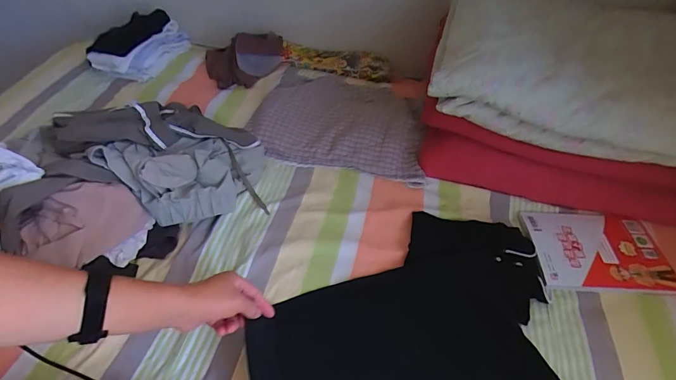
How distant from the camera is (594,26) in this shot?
84.1 centimetres

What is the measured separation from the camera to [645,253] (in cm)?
69.7

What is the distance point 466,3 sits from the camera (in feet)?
2.683

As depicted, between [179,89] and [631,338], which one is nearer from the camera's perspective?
[631,338]

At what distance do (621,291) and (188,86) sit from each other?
112.3 centimetres

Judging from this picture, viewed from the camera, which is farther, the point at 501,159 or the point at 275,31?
the point at 275,31

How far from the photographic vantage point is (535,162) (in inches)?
29.14

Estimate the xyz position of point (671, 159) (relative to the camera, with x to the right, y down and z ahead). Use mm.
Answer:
(606, -55, 670)

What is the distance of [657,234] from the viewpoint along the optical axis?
2.401 feet

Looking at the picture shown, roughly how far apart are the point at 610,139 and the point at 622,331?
0.333 meters

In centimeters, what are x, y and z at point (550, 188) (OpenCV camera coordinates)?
(44.3, -0.3, 76.8)

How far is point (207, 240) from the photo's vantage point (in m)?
0.695

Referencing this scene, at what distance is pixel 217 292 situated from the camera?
18.55 inches

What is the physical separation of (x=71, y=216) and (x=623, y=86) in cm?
103.1

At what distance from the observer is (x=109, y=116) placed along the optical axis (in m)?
0.758

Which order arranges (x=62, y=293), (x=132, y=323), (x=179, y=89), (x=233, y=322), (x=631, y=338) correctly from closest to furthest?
(x=62, y=293), (x=132, y=323), (x=233, y=322), (x=631, y=338), (x=179, y=89)

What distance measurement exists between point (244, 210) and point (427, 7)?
69.1 centimetres

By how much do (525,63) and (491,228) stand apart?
31.5 centimetres

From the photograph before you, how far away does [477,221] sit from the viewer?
0.734 meters

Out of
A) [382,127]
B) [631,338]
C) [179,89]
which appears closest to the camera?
[631,338]

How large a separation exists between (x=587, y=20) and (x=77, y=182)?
1.124 m

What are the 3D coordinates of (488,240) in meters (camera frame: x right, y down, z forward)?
(0.282, 0.096, 0.692)

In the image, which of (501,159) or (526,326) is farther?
(501,159)
